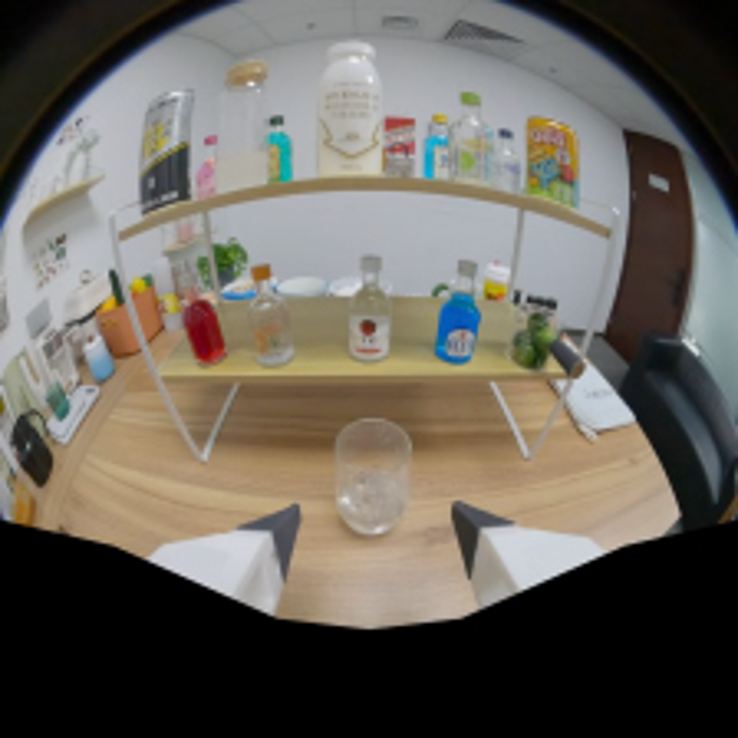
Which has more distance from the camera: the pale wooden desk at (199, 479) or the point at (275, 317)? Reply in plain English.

Between the point at (275, 317) and the pale wooden desk at (199, 479), the more distant from the lens is the pale wooden desk at (199, 479).

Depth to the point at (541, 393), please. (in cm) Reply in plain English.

Measured from the camera, the point at (541, 393) is 48.0 centimetres away.

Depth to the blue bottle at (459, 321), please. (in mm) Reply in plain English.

From the viewpoint of this photo, the blue bottle at (459, 321) is 251 millimetres away.

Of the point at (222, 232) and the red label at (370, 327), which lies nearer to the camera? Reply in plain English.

Looking at the point at (222, 232) and the red label at (370, 327), what sits nearer the lens is the red label at (370, 327).

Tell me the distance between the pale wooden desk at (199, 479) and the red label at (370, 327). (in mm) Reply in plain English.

The actual distance between the pale wooden desk at (199, 479) and the red label at (370, 327) is close to 313 millimetres.

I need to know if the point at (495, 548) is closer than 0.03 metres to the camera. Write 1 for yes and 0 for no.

0

